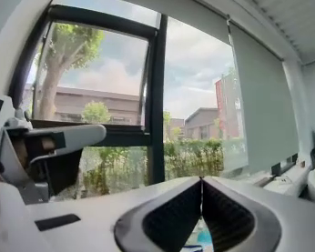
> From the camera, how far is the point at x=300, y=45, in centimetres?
153 centimetres
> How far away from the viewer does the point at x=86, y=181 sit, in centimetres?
83 centimetres
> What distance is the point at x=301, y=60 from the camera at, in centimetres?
186 centimetres
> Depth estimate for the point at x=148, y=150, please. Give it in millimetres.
914 millimetres
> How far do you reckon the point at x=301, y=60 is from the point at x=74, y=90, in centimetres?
427 centimetres
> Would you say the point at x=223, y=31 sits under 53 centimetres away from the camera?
no
